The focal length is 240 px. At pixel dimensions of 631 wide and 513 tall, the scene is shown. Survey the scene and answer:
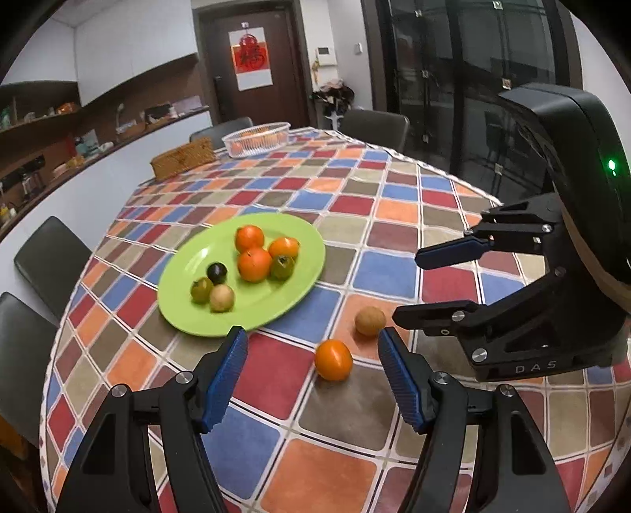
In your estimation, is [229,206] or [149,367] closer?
[149,367]

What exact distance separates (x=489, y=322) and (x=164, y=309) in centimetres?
29.1

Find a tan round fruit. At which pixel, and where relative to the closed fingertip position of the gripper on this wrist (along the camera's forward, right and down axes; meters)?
(369, 321), offset (0.070, 0.049, 0.010)

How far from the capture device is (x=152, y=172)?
4.919 ft

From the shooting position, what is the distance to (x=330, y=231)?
1.128ft

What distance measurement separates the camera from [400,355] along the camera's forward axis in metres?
0.092

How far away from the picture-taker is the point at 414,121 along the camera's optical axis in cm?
148.6

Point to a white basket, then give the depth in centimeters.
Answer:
[256, 138], 75.4 centimeters

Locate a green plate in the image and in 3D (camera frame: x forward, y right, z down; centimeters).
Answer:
[189,316], at (23.3, -13.3, 5.1)

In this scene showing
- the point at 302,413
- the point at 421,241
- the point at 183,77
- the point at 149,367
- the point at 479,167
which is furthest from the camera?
the point at 183,77

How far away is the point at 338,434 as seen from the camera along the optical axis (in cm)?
14.9

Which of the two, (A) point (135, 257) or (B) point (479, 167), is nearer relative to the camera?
(A) point (135, 257)

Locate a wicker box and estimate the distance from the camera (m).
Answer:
(183, 162), 0.762 m

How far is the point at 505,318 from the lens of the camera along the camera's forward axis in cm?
8.4

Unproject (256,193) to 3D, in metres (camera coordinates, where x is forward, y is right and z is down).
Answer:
(0.486, -0.120, -0.159)

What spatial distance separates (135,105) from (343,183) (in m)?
2.111

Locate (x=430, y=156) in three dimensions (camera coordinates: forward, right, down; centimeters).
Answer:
(150.1, 86.3, -82.4)

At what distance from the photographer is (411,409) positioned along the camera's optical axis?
0.227 ft

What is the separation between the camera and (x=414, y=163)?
541 mm

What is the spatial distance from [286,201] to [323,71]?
2185 millimetres

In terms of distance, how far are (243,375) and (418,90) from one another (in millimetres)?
1922
